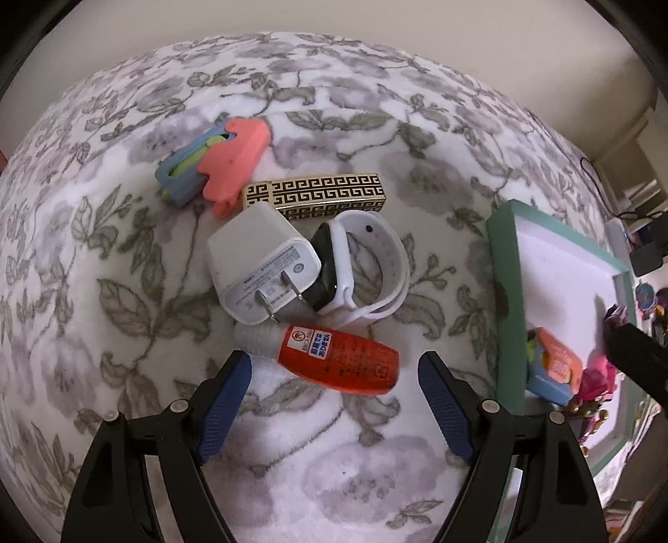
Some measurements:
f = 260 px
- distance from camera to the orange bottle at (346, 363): 10.4 centimetres
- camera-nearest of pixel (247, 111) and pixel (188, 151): pixel (188, 151)
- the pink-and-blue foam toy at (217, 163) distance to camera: 12.5 centimetres
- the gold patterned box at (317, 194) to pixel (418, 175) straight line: 8.4 centimetres
